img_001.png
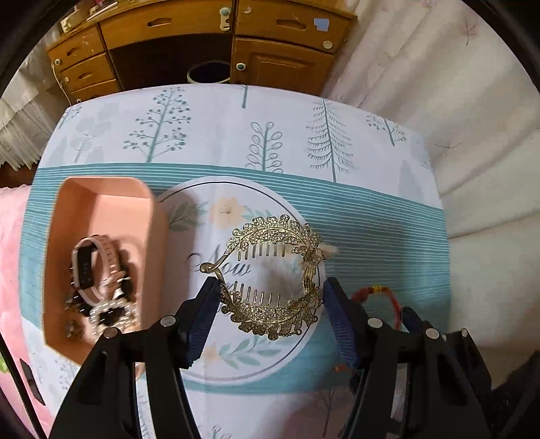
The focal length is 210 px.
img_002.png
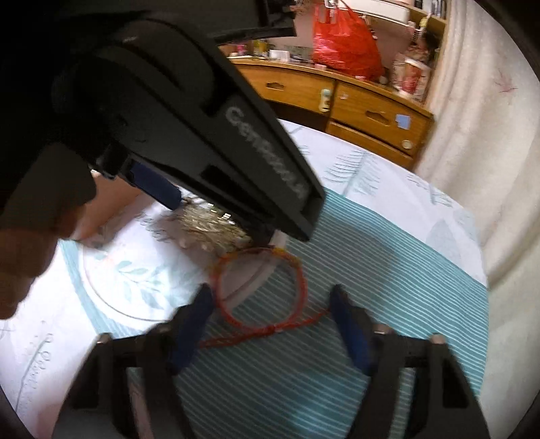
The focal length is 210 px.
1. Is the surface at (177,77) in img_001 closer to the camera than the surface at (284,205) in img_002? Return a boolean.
false
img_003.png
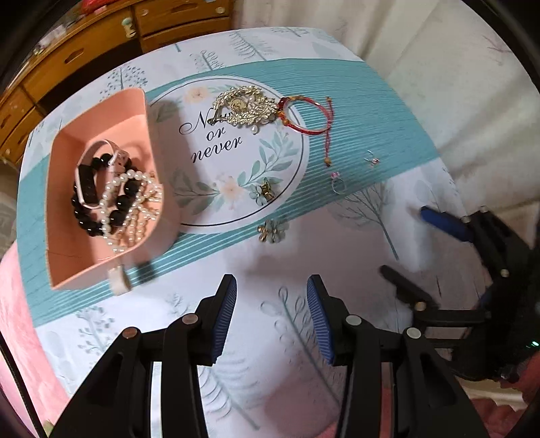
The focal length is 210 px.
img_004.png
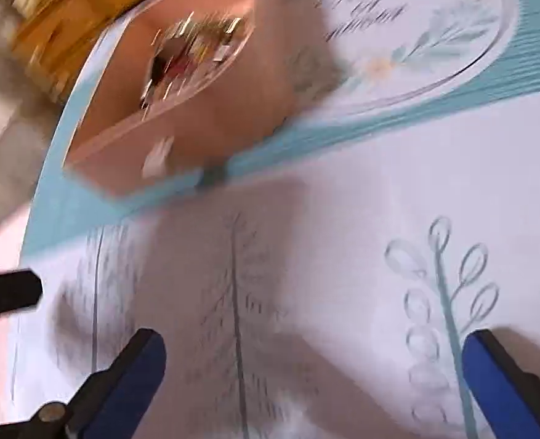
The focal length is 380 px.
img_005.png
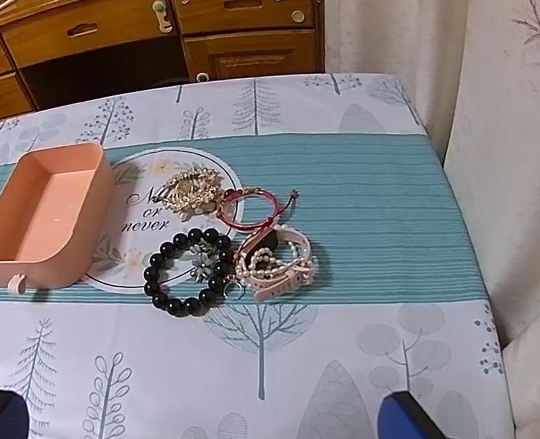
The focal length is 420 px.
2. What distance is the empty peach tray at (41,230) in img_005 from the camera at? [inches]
17.0 in
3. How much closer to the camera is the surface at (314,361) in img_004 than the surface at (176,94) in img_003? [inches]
2.6 in
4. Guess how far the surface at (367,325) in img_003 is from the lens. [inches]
2.8 in
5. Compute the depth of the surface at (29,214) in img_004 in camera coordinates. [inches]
12.2 in
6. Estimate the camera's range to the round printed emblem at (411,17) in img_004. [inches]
7.4 in
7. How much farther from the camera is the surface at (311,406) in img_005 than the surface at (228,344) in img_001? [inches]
5.2 in
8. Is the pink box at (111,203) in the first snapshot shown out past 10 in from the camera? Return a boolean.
false
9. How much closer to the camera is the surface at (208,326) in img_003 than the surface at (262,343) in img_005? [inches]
10.2 in
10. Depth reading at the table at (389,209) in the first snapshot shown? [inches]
9.0 in
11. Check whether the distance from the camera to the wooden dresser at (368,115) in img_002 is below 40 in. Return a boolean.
true
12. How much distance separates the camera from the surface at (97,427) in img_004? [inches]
2.8 in
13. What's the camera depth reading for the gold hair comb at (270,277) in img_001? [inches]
7.4 in
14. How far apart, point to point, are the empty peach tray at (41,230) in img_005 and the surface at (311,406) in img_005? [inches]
14.0 in
